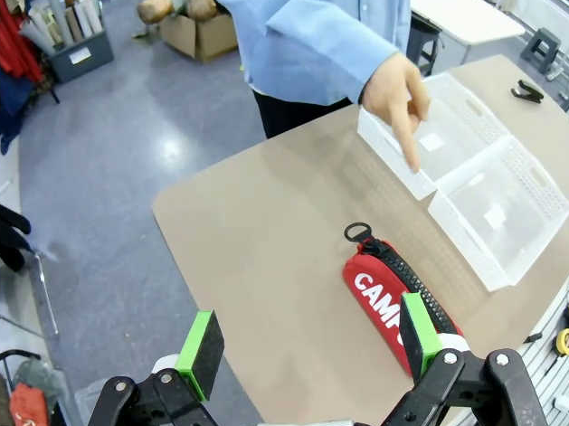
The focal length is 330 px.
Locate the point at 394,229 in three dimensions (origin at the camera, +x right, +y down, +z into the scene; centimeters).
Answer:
(19.1, 2.8, 54.8)

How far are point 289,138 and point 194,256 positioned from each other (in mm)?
292

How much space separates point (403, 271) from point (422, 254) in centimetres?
14.8

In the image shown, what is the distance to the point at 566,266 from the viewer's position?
0.517 metres

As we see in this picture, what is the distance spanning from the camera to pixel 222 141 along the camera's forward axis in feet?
5.929

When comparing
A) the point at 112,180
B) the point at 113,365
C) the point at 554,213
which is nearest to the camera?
the point at 554,213

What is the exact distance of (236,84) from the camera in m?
2.039

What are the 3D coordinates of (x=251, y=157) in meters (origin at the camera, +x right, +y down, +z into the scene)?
(-0.063, -0.104, 0.610)

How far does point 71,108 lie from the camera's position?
6.494 ft

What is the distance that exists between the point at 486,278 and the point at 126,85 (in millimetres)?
2418

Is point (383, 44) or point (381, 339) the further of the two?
point (381, 339)

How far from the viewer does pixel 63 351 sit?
3.880 feet

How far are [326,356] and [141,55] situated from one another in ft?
8.651

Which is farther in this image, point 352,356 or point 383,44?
point 352,356

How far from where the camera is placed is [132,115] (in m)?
1.919

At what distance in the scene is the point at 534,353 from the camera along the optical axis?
556 mm

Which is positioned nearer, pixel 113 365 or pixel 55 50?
pixel 113 365

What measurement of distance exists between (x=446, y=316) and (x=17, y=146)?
2.674m

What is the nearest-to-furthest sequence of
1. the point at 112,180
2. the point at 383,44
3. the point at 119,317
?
the point at 383,44 < the point at 119,317 < the point at 112,180

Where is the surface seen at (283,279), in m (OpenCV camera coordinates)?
(-0.001, 0.102, 0.502)

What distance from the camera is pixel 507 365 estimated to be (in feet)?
0.256

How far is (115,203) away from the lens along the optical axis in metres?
1.593

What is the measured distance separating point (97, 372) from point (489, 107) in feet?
5.701
